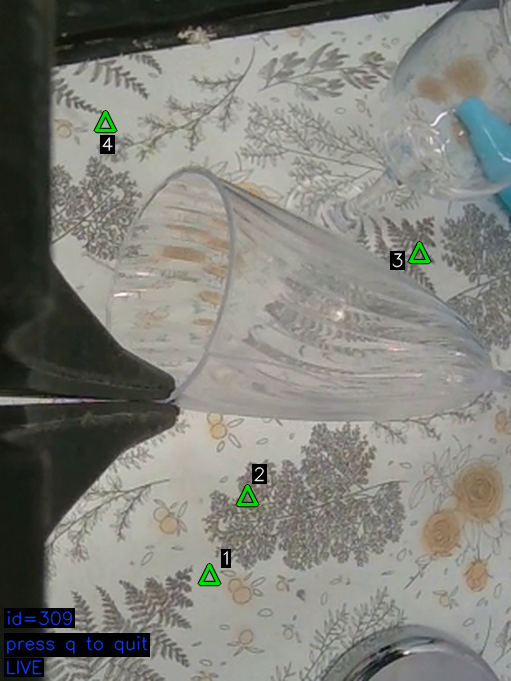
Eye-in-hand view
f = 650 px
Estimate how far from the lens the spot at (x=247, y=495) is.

15 inches

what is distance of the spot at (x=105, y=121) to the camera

15 inches

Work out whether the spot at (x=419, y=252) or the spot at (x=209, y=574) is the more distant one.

The spot at (x=419, y=252)

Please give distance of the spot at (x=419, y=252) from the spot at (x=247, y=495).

8 inches

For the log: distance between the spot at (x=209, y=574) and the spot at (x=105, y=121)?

11 inches

